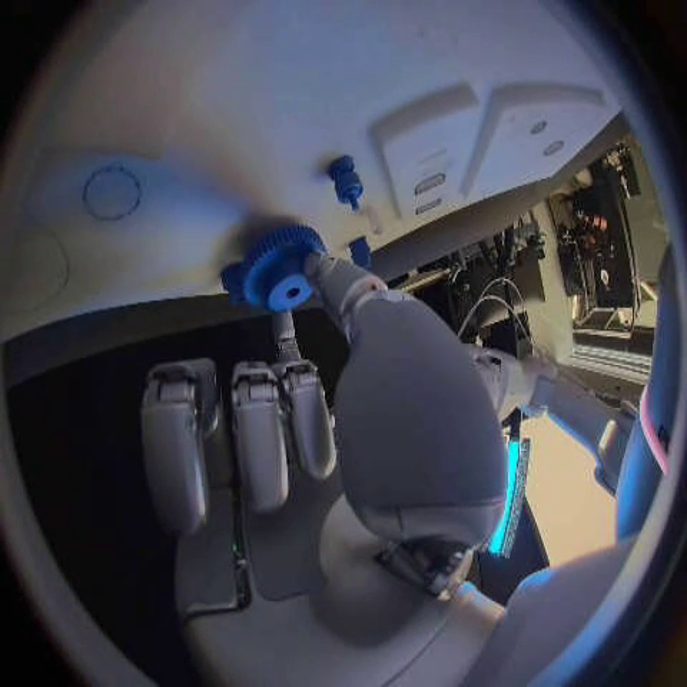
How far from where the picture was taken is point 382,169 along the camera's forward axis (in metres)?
0.097

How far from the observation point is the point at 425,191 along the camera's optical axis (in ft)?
0.402

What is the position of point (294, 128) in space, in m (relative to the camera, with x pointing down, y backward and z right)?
(-0.067, -0.056, -0.017)

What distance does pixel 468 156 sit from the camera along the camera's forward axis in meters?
0.090

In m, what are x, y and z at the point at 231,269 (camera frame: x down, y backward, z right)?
(-0.044, -0.128, -0.079)

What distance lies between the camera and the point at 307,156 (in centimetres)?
7.3

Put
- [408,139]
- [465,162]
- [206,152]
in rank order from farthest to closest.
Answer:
[465,162] → [408,139] → [206,152]

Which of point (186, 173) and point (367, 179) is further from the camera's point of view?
point (367, 179)

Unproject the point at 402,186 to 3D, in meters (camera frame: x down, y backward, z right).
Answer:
(-0.085, -0.111, 0.045)

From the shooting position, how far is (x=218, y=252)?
0.110 m

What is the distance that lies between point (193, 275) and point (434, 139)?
16.8 centimetres

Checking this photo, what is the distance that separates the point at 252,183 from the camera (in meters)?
0.074

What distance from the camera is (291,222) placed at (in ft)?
0.392

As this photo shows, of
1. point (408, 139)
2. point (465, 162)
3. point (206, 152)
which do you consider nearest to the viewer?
point (206, 152)

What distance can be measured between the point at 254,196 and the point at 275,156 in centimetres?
2.3

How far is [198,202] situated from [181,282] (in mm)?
72

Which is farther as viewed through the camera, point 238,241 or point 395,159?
point 238,241

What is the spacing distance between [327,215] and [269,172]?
0.062 metres

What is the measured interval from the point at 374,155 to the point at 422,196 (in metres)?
0.069

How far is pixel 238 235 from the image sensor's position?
10.5 cm

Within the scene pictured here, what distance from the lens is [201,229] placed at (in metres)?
0.083

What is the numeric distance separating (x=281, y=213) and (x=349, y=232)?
3.23 inches

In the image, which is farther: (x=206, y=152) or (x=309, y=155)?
(x=309, y=155)
